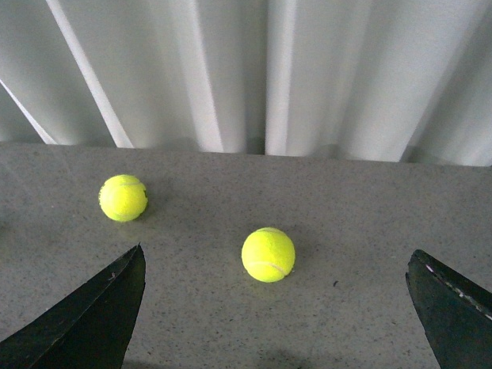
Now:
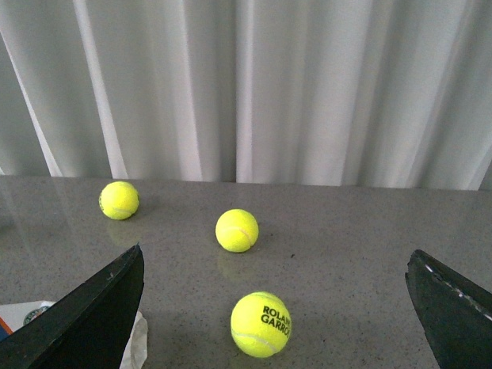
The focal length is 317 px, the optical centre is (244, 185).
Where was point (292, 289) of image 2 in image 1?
[334, 338]
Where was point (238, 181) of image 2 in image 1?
[268, 152]
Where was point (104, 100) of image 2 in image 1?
[86, 63]
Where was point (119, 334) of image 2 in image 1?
on the gripper
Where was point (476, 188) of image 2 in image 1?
out of view
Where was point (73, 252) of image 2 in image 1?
[77, 270]
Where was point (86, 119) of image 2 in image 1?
[71, 78]
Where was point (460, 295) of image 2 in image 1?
on the gripper
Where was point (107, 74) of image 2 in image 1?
[82, 27]
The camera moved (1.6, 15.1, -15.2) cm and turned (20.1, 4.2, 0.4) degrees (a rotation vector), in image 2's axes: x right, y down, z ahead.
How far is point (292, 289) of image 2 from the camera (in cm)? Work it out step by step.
Match in image 1: (334, 338)
Lens distortion: small
Corrected for the turn = (334, 338) rotated by (-20.1, -4.2, -0.4) degrees = (333, 505)
Parallax in y = 505 - 289 = 216 px
Pixels from centre = 505 - 185 = 320 px
Depth = (focal length * move down - pixels from centre * move ahead) / parallax = (317 * 15.1 - 320 * (-15.2)) / 216 = (4786.7 - (-4864)) / 216 = 9650.7 / 216 = 44.7 cm
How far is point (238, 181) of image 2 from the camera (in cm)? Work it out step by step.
Match in image 1: (268, 152)
Lens distortion: small
Corrected for the turn = (268, 152) rotated by (-20.1, -4.2, -0.4) degrees = (245, 265)
Parallax in y = 265 - 181 = 84 px
Pixels from centre = 265 - 185 = 80 px
Depth = (focal length * move down - pixels from centre * move ahead) / parallax = (317 * 15.1 - 80 * (-15.2)) / 84 = (4786.7 - (-1216)) / 84 = 6002.7 / 84 = 71.5 cm
